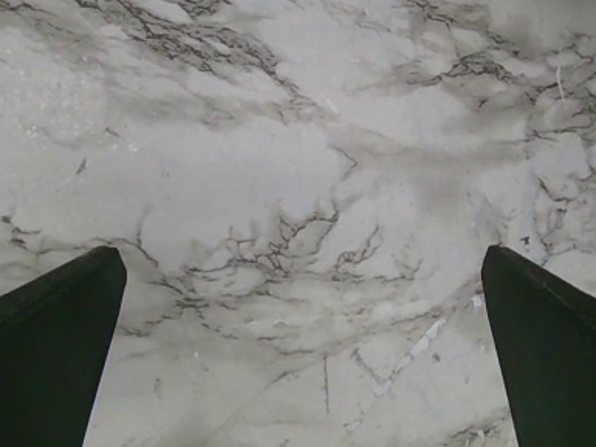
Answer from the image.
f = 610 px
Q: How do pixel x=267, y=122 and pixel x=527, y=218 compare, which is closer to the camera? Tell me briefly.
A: Pixel x=267, y=122, it seems.
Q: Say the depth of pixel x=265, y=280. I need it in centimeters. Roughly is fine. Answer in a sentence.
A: The camera is 29 cm from pixel x=265, y=280.
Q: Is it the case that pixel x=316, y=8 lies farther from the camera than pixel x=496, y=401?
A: Nope.
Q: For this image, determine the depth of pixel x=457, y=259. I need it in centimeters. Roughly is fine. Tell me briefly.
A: 33 cm.
